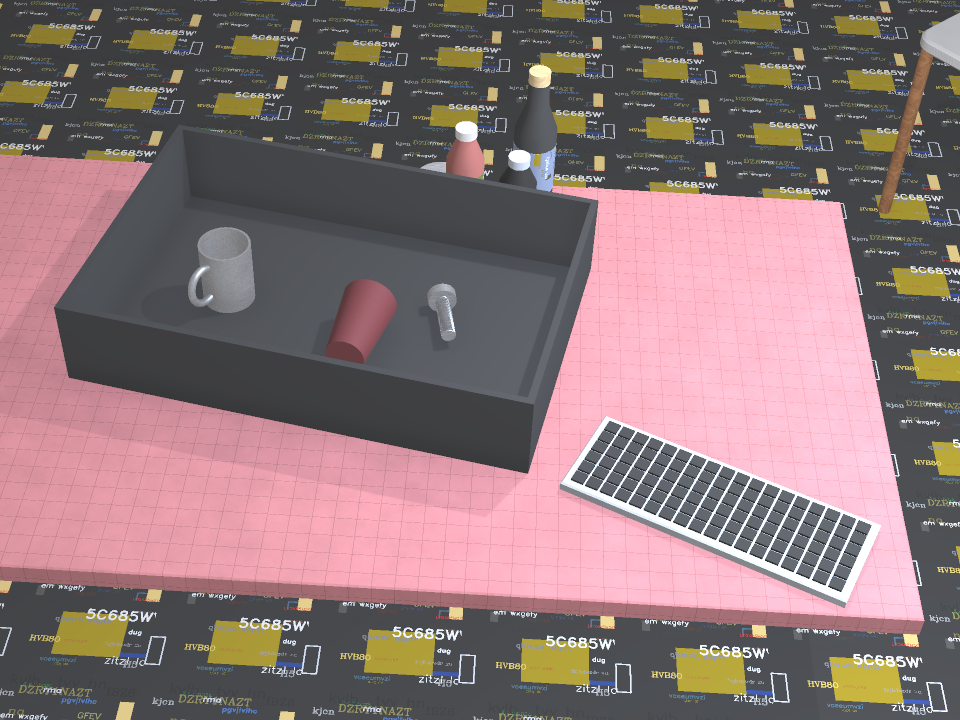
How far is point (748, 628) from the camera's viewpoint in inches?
104.54

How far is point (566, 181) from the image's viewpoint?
140.17 inches

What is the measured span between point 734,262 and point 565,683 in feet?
2.681

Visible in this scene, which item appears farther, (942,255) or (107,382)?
(942,255)

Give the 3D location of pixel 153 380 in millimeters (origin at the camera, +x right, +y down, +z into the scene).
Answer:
(-408, 26, 1910)

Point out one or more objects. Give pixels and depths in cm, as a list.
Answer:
- bolt (443, 307): 202.2 cm
- keyboard (723, 510): 180.3 cm

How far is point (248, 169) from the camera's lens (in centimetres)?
215.9

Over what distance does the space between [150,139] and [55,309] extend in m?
1.833

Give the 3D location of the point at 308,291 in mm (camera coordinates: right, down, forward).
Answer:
(-233, -93, 2078)

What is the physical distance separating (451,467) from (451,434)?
0.145 ft

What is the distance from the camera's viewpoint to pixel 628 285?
83.30 inches

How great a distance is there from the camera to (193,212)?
2.193 m

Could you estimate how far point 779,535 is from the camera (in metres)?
1.779

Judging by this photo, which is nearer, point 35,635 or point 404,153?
point 35,635

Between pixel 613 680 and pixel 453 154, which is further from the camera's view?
pixel 613 680

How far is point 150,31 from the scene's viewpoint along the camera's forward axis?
3959 mm

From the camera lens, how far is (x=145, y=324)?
1848 mm

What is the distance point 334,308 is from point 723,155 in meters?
1.828
